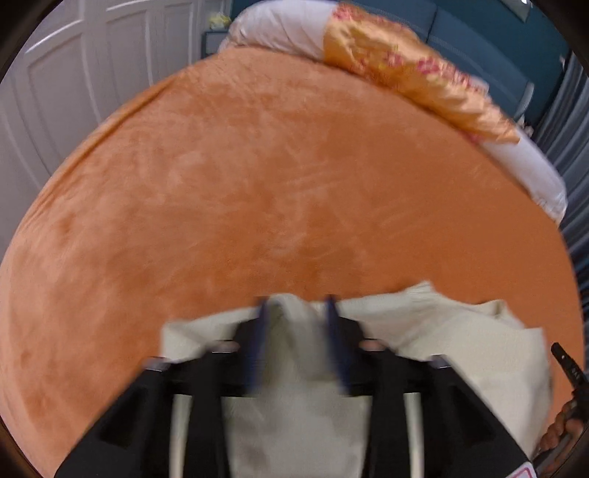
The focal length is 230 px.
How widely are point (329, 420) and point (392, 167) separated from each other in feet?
1.03

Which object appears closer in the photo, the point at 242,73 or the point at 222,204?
the point at 222,204

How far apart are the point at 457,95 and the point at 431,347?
737mm

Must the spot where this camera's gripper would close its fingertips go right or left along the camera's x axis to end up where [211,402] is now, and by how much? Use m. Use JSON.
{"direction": "left", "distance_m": 0.024}

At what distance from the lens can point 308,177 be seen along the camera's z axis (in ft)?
0.81

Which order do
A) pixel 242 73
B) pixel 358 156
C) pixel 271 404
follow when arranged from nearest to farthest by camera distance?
pixel 271 404 → pixel 358 156 → pixel 242 73

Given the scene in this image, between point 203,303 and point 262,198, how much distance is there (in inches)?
4.53

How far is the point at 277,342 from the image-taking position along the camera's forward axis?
15.3 cm

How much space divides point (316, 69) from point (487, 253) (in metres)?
0.62

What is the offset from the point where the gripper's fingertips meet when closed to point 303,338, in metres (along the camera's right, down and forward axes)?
(0.006, 0.031, 0.024)

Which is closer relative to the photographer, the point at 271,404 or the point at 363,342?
the point at 363,342

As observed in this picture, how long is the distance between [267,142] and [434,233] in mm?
241

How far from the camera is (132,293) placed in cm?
14.4

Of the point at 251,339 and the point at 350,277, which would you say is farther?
the point at 350,277

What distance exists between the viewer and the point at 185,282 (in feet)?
0.53

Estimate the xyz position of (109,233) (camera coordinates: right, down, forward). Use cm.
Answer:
(-17.5, -1.2, 16.1)

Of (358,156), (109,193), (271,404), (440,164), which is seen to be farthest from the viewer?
(440,164)

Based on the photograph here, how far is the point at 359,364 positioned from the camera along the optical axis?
2.78 inches

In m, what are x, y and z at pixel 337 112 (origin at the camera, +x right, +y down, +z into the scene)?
(0.076, -0.243, 0.355)

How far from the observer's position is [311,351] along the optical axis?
0.15 meters

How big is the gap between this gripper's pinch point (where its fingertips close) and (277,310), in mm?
36

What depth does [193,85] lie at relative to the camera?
0.33 m

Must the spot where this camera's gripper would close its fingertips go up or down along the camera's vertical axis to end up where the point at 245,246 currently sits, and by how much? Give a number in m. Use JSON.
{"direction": "up", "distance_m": 0.035}

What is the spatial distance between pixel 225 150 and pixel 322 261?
0.17 m

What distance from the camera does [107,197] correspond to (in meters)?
0.18

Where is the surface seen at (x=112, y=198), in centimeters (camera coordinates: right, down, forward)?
(-19.3, -5.1, 17.9)

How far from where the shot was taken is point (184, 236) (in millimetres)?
180
